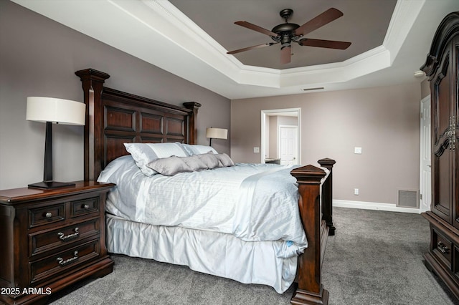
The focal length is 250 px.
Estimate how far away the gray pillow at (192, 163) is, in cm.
281.1
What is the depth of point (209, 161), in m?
3.15
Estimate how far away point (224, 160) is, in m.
3.52
